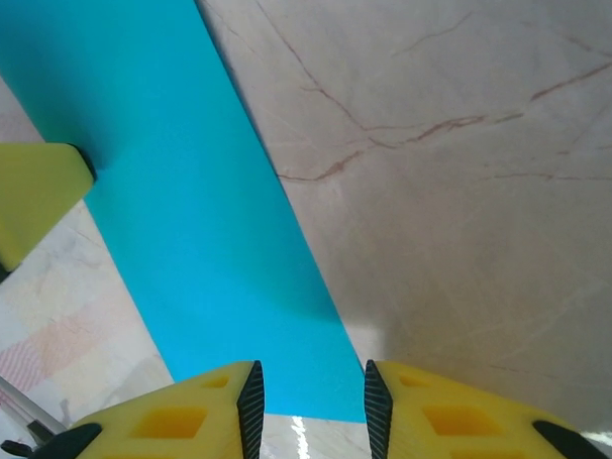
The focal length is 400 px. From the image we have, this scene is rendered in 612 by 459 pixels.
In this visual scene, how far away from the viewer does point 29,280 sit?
244 millimetres

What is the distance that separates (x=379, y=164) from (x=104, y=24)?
8.3cm

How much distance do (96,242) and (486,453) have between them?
0.157 metres

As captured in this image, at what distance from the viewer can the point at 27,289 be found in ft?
0.831

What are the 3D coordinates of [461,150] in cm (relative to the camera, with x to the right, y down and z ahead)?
(2.5, -1.3, 6.5)

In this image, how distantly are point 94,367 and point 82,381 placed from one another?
1.82 inches

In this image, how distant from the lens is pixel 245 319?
4.79 inches

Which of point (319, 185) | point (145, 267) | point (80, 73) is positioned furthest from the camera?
point (145, 267)

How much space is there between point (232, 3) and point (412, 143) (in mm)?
46

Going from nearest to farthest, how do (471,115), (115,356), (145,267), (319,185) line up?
(471,115)
(319,185)
(145,267)
(115,356)

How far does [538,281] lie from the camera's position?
0.066 meters

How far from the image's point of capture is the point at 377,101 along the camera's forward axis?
0.070 m

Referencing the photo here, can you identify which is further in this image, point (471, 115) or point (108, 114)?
point (108, 114)

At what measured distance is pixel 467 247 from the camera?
0.233ft

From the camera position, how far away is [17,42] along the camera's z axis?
0.133 metres

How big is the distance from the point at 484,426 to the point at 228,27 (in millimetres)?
88

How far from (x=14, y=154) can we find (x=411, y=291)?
108 millimetres

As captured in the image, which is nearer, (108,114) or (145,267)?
(108,114)

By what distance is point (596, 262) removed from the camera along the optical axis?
6.0cm

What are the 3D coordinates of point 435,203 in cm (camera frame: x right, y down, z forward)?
(2.3, -0.5, 7.1)

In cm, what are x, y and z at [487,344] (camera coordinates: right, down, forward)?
(3.5, 2.2, 7.7)

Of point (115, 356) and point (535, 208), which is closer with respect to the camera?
point (535, 208)

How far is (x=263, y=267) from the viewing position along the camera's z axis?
107 mm
